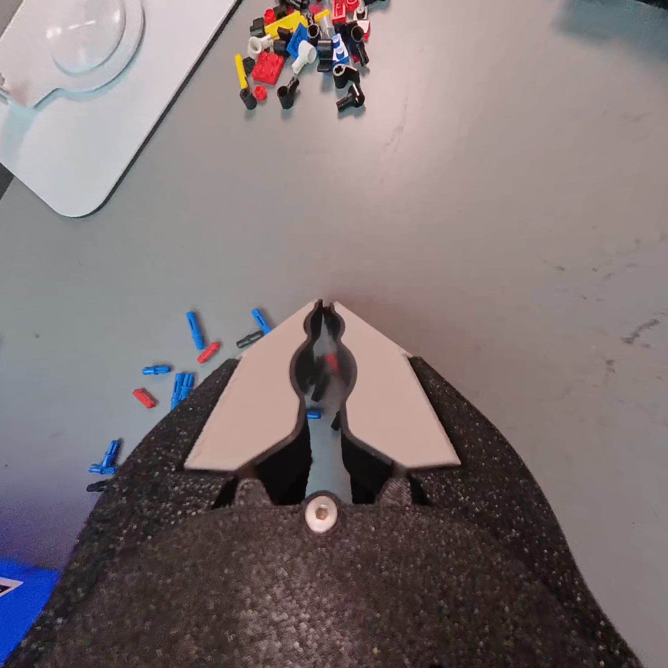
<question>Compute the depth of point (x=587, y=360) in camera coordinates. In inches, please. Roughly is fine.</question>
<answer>5in</answer>
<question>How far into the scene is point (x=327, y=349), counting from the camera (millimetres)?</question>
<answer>155mm</answer>
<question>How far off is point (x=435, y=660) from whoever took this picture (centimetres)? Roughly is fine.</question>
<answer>4cm</answer>
